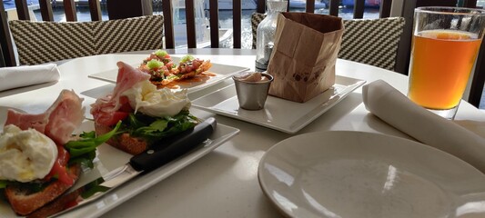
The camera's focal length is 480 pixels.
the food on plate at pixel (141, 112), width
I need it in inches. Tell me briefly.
Roughly 3.5 inches.
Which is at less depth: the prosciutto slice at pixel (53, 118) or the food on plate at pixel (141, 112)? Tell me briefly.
The prosciutto slice is nearer the lens.
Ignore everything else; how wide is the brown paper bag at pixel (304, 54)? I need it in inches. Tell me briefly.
I'd say 3.5 inches.
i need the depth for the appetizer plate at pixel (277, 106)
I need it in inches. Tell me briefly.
It's 26.5 inches away.
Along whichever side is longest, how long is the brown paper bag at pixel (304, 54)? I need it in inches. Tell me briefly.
It measures roughly 5.1 inches.
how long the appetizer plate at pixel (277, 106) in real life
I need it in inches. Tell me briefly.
I make the appetizer plate at pixel (277, 106) about 9.4 inches.
